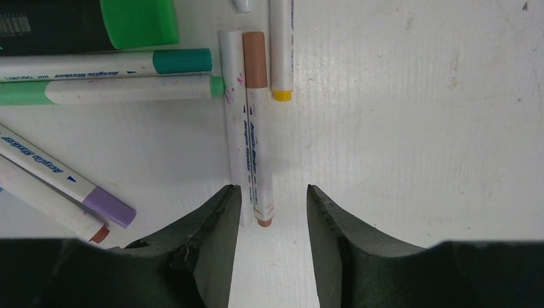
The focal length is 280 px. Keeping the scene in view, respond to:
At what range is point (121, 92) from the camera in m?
0.15

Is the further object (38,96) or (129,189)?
(129,189)

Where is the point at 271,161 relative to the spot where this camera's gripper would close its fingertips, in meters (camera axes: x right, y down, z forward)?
(-0.002, -0.015, 0.036)

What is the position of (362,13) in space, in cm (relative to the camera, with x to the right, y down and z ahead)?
(5.1, -8.4, 16.4)

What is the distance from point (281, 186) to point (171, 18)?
0.12 metres

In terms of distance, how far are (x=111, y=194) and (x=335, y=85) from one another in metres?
0.16

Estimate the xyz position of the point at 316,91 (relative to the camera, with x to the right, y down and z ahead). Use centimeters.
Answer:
(2.5, -4.1, 17.5)

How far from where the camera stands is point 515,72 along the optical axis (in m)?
0.19

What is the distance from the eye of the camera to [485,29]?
177 mm

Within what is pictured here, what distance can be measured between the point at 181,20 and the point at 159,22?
0.02 metres

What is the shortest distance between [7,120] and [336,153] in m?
0.20

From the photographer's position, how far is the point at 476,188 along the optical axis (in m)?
0.22

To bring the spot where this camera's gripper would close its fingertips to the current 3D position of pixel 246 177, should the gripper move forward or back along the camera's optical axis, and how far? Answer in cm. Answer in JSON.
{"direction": "forward", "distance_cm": 3.5}

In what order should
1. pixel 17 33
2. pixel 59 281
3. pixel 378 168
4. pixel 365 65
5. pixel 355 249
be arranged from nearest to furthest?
pixel 59 281, pixel 355 249, pixel 17 33, pixel 365 65, pixel 378 168

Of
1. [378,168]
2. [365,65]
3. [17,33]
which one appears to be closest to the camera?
[17,33]

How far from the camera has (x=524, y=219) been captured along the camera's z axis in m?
0.23

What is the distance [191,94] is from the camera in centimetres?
15.6

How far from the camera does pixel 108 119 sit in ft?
0.53

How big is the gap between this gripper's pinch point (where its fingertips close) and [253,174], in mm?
37

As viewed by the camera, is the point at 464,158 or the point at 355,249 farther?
the point at 464,158

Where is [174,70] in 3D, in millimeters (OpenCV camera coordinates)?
(-56, -47, 152)

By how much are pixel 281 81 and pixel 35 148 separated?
14.8 cm

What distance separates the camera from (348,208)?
20.5 centimetres

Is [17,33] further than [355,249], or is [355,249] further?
[17,33]

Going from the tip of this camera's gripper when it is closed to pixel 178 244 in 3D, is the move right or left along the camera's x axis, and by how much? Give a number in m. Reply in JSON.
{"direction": "left", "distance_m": 0.024}

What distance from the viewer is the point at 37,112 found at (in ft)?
0.51

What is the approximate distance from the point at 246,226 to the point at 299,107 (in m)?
0.09
